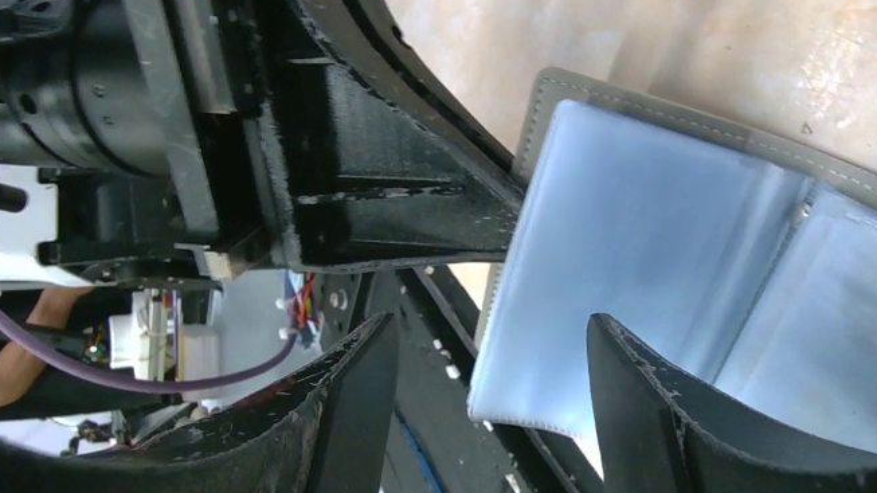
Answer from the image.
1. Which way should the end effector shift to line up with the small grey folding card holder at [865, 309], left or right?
Right, judging by the image.
